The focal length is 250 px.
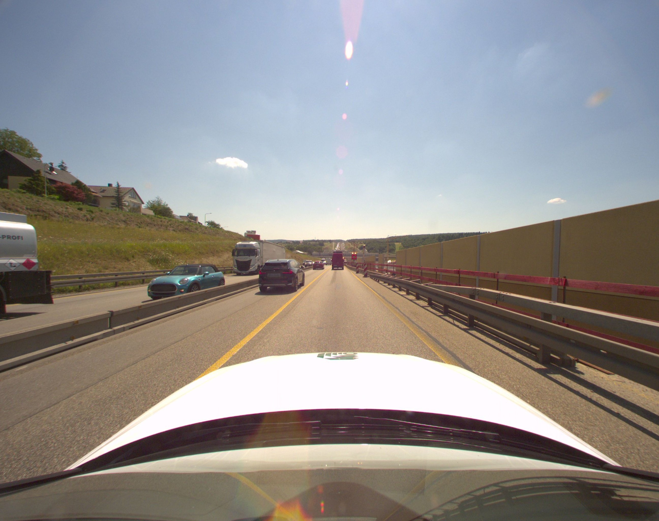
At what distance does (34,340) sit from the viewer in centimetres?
393

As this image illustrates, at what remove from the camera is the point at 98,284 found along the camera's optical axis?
1331 centimetres

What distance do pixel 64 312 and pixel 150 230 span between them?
4712 cm

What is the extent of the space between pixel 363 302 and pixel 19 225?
10.5 metres

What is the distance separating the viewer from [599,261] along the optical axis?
750 cm

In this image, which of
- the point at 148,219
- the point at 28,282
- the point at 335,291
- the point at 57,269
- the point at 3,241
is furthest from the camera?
the point at 148,219

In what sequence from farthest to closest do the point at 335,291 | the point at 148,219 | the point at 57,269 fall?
the point at 148,219 > the point at 335,291 > the point at 57,269

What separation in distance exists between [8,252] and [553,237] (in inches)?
677

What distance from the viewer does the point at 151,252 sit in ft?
84.1

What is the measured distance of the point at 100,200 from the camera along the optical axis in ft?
208

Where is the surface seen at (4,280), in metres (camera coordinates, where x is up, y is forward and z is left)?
(-0.58, 6.73, 9.00)

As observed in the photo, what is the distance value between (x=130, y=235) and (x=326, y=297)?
39816mm

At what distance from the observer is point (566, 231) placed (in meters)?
8.59

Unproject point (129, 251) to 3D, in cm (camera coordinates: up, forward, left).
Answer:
(65, 2279, 1890)

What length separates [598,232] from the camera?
755cm

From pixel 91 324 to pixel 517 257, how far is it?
14355 millimetres

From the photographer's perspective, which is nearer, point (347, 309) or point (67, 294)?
point (347, 309)

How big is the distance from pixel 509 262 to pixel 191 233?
6215cm

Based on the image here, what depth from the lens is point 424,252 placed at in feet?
75.1

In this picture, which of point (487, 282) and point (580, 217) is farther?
point (487, 282)

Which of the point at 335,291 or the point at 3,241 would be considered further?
the point at 335,291

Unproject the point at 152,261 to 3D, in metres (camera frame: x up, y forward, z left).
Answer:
(-0.20, 24.41, 17.94)

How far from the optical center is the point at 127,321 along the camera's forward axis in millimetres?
5719
